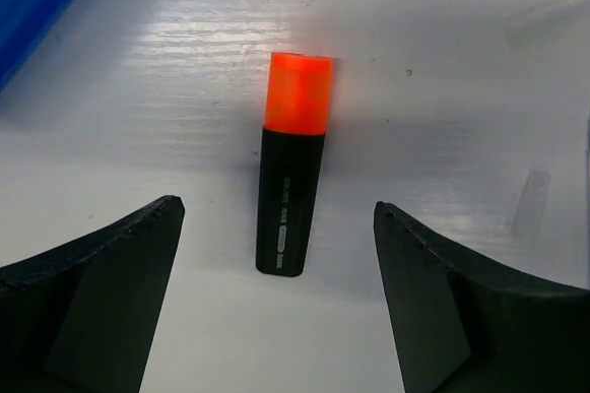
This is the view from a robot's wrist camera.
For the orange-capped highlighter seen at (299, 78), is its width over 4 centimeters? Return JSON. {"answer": false}
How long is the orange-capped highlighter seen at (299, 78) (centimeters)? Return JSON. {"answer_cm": 10.4}
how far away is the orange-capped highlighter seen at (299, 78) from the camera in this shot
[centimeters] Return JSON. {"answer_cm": 16.7}
